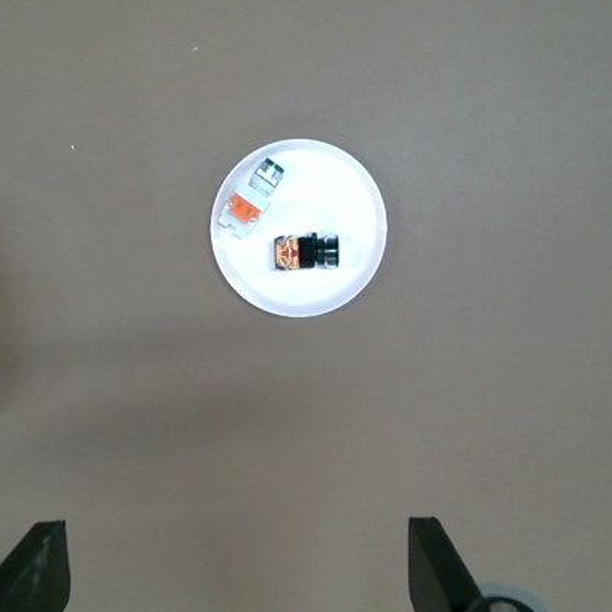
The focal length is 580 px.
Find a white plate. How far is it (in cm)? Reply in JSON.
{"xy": [326, 193], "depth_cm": 61.0}
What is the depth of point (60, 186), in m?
0.627
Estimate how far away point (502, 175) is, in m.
0.602
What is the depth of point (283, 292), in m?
0.628
